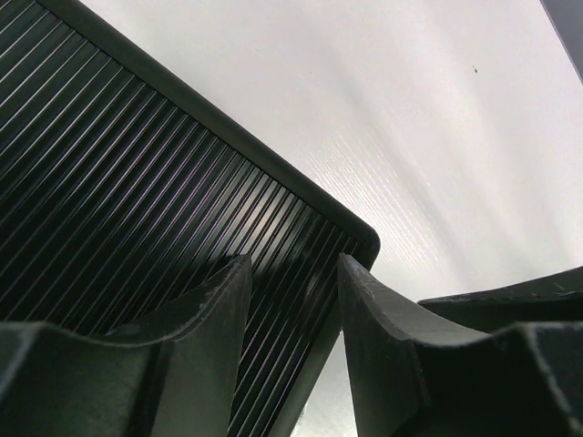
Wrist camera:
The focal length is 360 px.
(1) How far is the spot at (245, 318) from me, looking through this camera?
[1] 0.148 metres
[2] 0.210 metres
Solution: 1
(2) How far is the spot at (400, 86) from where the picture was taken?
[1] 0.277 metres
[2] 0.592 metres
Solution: 1
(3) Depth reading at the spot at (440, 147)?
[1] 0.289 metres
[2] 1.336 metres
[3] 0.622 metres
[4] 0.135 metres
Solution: 1
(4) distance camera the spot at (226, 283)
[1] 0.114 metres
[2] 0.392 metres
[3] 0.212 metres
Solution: 1
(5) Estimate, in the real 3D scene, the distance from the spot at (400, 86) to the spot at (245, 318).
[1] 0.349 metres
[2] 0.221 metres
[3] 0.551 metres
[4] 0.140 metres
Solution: 2
